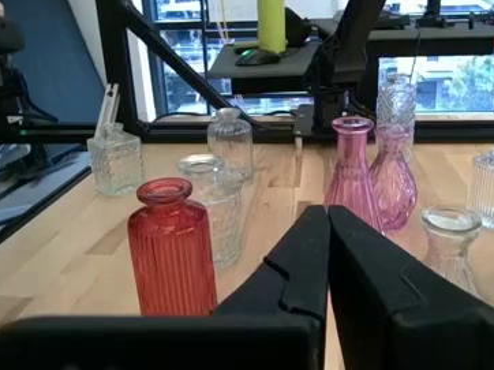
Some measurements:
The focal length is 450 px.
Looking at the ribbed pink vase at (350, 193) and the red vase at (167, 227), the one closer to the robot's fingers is the red vase.
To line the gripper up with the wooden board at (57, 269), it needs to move 23.7 centimetres to the left.
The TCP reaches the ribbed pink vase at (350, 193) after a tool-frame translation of 4.2 centimetres to the right, 11.6 centimetres down and 25.0 centimetres forward.
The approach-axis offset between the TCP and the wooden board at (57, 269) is 26.4 centimetres.
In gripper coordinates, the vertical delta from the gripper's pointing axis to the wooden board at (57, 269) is 20.7 centimetres down.
